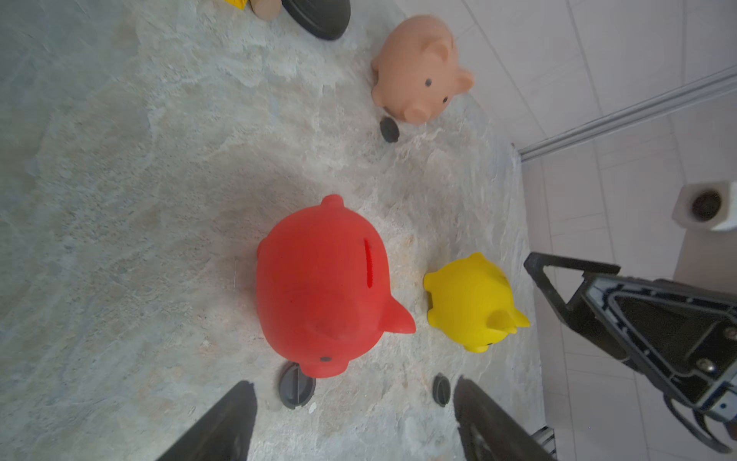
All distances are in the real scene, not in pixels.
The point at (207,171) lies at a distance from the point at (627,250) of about 34.4 inches.
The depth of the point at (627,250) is 24.2 inches.
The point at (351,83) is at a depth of 13.1 inches.
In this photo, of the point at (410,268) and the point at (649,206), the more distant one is the point at (649,206).
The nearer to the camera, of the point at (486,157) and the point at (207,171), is the point at (207,171).
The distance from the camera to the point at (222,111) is 8.6 inches.
